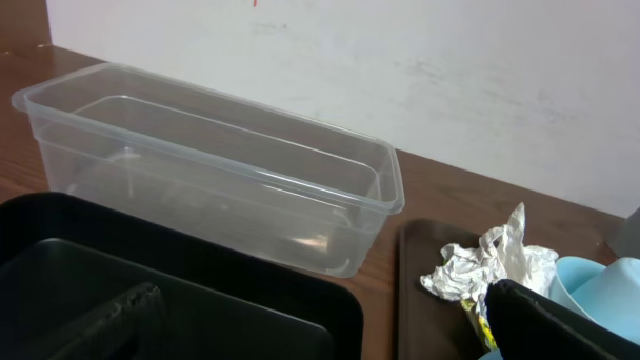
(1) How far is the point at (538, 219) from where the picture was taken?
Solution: Its depth is about 53.2 cm.
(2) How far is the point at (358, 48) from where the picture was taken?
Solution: Its depth is about 54.2 cm.
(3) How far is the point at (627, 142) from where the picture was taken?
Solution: Its depth is about 55.9 cm.
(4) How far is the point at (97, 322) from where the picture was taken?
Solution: Its depth is about 7.2 cm.
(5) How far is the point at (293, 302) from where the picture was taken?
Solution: Its depth is about 27.1 cm.
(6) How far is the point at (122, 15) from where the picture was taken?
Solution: Its depth is about 56.5 cm.
